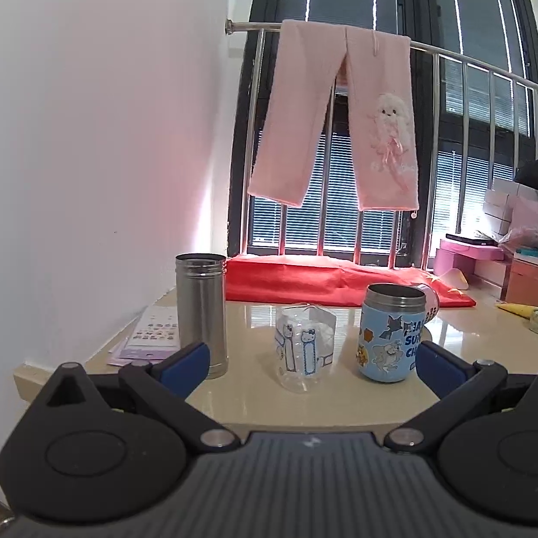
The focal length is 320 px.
Q: Do you know how wide the blue cup is (inches)? Reply in plain English.
A: My estimate is 3.0 inches.
Q: Estimate the actual length of the blue cup. Measure in inches. Reply in plain English.
A: I'd say 5.0 inches.
Q: Camera-to-blue cup range (inches)? Reply in plain English.
A: That's 14.2 inches.
